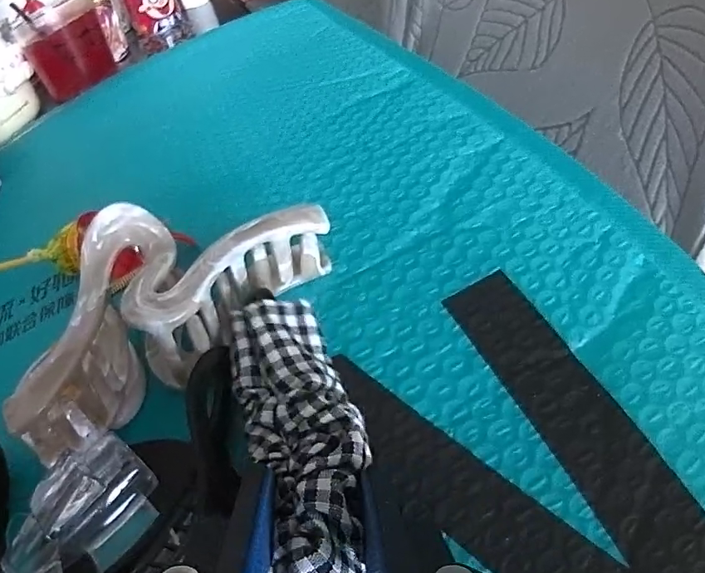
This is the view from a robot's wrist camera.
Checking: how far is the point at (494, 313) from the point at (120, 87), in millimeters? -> 376
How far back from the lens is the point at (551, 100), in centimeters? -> 35.7
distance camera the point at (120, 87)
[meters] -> 0.385
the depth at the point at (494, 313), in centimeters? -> 16.1
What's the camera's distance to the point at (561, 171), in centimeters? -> 19.6
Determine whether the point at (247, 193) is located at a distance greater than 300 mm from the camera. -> no
